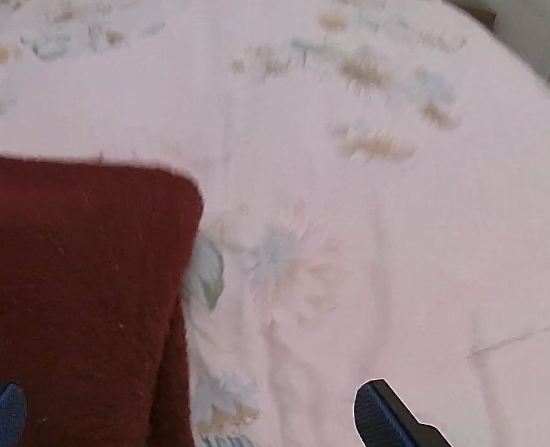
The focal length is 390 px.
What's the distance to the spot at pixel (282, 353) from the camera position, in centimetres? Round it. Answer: 24cm.
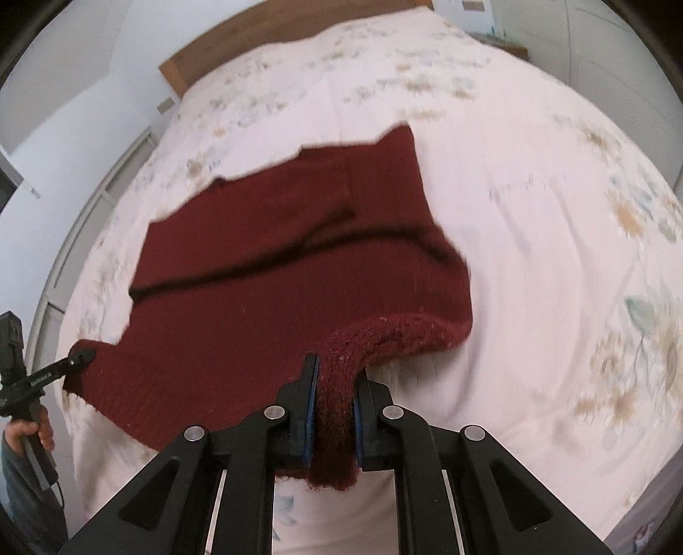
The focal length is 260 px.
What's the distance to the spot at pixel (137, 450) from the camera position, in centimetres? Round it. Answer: 23cm.
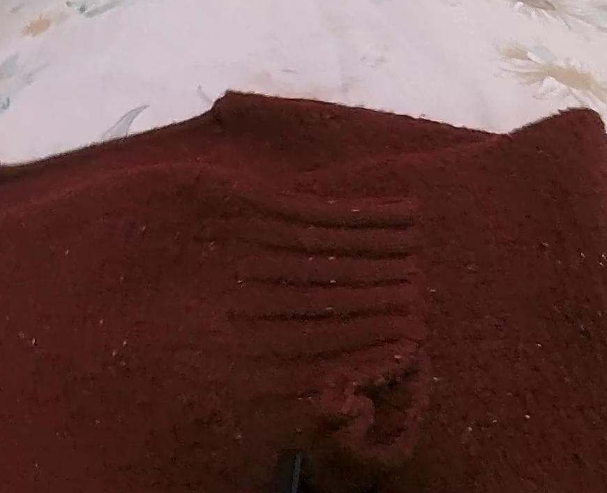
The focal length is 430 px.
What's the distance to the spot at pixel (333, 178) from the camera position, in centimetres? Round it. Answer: 17cm.
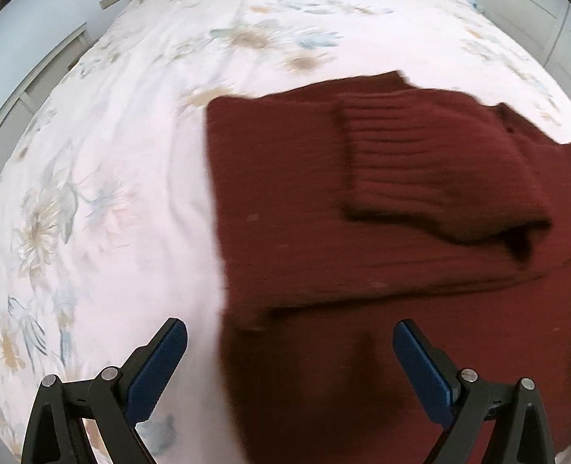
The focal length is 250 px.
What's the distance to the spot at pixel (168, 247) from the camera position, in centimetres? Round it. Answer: 16cm.
